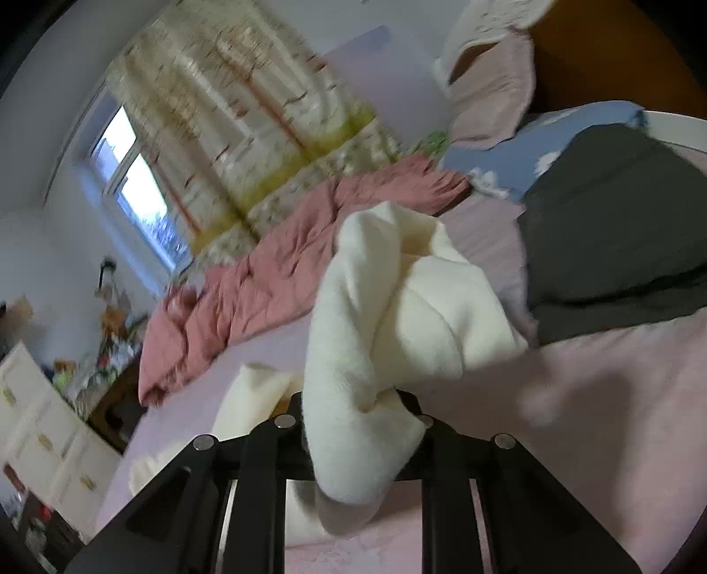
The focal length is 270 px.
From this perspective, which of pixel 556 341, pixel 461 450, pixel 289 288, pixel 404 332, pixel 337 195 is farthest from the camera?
pixel 337 195

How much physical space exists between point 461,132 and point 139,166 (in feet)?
6.476

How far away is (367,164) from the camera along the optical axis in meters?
1.167

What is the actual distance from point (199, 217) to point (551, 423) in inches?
58.00

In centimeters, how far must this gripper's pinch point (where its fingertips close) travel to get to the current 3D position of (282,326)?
58.0

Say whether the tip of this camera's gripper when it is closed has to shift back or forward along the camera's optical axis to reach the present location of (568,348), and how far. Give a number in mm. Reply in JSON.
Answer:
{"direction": "forward", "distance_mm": 51}

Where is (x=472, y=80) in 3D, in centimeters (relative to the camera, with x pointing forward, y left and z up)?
(65.3, -42.2, 76.7)

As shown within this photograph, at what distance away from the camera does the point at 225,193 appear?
119.0cm

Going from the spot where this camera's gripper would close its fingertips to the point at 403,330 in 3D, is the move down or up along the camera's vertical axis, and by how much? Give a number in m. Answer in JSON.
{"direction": "up", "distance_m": 0.026}

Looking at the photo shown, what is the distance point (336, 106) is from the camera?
1032 mm

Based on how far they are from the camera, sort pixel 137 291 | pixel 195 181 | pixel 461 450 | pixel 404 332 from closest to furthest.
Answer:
pixel 461 450
pixel 404 332
pixel 195 181
pixel 137 291

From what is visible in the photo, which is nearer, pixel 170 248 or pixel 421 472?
pixel 421 472

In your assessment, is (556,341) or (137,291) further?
(137,291)

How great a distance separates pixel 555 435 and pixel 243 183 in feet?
4.563

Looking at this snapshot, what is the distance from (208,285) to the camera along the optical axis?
1032 millimetres

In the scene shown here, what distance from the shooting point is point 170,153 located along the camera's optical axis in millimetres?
1007

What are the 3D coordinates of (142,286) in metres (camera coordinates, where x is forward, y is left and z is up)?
(1.506, 1.481, 0.080)

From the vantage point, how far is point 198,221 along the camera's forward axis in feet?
3.915

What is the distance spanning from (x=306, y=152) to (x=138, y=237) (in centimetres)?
142.8

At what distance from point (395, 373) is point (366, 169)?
4.134 ft

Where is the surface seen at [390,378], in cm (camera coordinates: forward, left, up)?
(7.9, -1.2, -2.4)

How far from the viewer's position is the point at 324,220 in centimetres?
81.4

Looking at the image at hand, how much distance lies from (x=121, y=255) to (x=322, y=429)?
2.117 metres

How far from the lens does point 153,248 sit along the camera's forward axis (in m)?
1.576

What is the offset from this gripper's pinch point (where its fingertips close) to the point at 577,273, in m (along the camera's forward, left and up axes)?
(0.041, -0.189, 0.057)

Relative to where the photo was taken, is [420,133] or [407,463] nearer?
[407,463]

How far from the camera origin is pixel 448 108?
108.4cm
